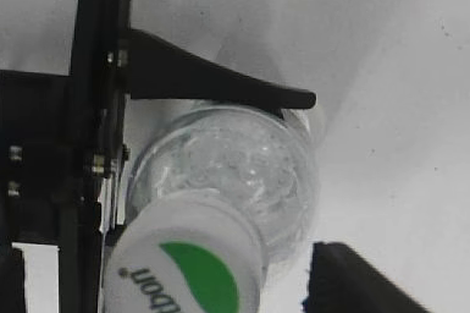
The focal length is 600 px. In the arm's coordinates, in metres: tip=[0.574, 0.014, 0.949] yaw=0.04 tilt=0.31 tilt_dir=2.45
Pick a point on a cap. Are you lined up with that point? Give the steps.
Cap: at (187, 280)
Going straight down, the gripper lands at: (167, 290)
Offset right in the image ≈ 0.005 m
Offset up in the image ≈ 0.008 m
Image right, in the arm's axes = (cos(yaw), sin(yaw)) = (cos(0.04), sin(0.04)) = (0.999, 0.040)
Image up, in the arm's axes = (-sin(yaw), cos(yaw)) = (-0.040, 0.999)
Move = offset right × image right + offset up × image up = 0.005 × (0.999, 0.040) + 0.008 × (-0.040, 0.999) = (0.005, 0.008) m
Goal = tip + move = (0.574, 0.014) + (0.005, 0.008) = (0.579, 0.022) m
Length of the move = √(0.005² + 0.008²) = 0.009 m
Lined up (within 0.02 m)? 0.009 < 0.02, so yes
